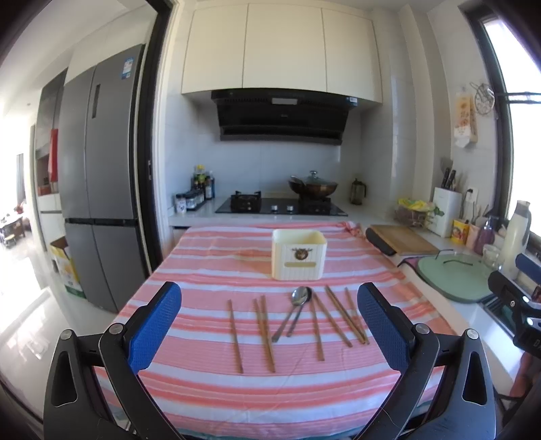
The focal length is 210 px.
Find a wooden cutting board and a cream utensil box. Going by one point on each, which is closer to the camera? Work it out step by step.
Wooden cutting board: pixel (401, 239), depth ≈ 75.5 cm
Cream utensil box: pixel (299, 251), depth ≈ 59.7 cm
Depths: 59.7 < 75.5
Closer to the camera: cream utensil box
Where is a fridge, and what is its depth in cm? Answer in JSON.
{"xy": [96, 171], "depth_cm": 90.7}
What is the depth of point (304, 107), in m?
1.213
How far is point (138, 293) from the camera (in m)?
0.508
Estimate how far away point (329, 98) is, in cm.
105.1
